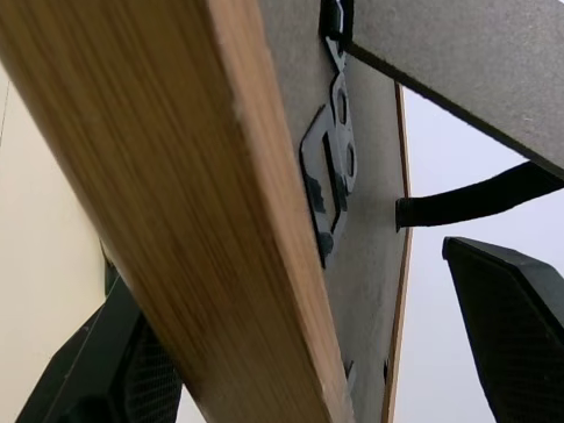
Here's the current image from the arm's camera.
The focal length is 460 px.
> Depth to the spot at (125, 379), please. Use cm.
6.2 cm
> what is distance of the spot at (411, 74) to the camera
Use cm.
7.2 cm
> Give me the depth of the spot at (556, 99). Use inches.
3.2 in
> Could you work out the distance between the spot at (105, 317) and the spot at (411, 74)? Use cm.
6.1 cm
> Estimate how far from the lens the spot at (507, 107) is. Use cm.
7.8 cm
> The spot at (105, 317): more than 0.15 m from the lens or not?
nope
